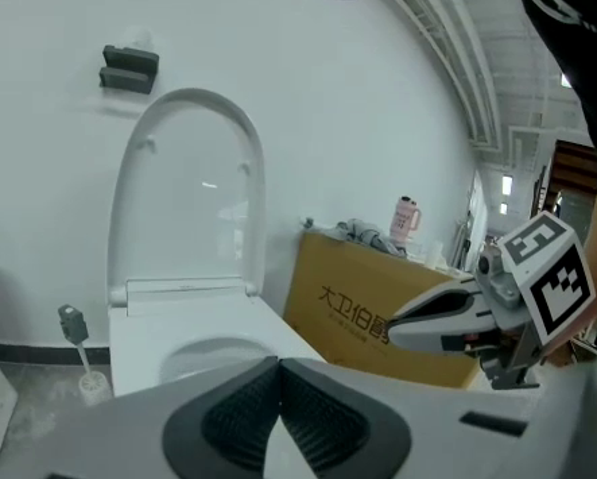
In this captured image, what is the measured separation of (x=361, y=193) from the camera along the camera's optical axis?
46.25 inches

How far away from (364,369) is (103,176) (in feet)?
3.475

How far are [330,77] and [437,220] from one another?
188.9 centimetres

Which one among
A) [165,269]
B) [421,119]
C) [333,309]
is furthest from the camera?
[421,119]

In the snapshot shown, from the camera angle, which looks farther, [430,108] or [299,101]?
[430,108]

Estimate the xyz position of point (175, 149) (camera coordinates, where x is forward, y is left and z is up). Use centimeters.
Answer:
(41.9, 28.6, 22.4)

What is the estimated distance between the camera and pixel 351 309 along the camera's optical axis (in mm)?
688

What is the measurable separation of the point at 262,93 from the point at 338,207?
0.648 m

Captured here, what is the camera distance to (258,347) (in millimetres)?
392

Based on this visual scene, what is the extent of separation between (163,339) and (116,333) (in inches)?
3.45

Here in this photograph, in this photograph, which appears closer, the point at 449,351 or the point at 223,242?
the point at 449,351

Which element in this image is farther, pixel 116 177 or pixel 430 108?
pixel 430 108

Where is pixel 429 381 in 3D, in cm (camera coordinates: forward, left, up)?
(44.3, -37.7, -38.2)

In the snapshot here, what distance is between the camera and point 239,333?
0.397 metres

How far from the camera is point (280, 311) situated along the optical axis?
3.270ft

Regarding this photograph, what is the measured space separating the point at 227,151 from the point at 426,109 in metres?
1.860

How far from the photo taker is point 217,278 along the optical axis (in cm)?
50.9

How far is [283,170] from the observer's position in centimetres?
84.5

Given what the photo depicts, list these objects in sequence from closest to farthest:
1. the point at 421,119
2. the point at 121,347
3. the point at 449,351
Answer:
the point at 449,351 < the point at 121,347 < the point at 421,119

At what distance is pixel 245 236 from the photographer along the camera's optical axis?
0.562 metres

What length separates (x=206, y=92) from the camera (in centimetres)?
43.9

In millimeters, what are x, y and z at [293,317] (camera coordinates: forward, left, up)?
(930, 22, -376)

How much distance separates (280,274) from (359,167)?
0.732m
